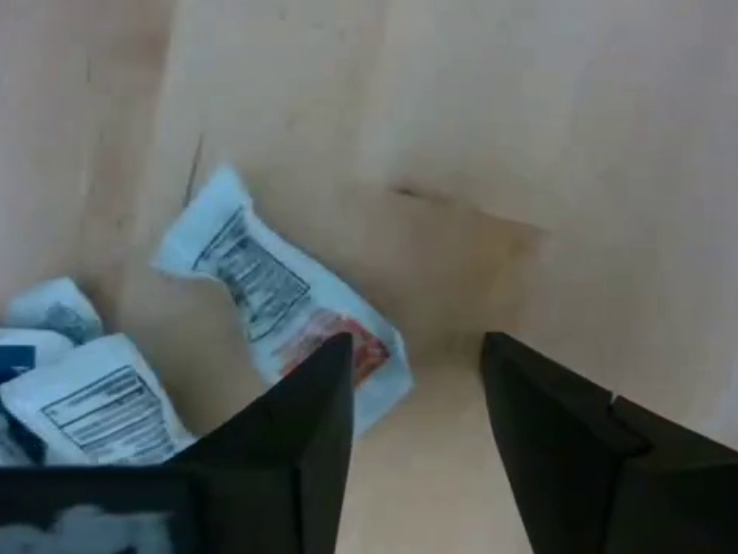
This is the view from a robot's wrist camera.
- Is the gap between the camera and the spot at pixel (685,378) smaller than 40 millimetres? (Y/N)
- N
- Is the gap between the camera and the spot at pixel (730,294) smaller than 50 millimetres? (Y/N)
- N
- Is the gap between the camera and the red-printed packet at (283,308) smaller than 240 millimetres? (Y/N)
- Y
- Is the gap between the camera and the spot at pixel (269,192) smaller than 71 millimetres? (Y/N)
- N
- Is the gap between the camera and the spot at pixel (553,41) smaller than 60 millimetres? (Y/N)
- N
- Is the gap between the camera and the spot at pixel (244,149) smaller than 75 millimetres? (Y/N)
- N
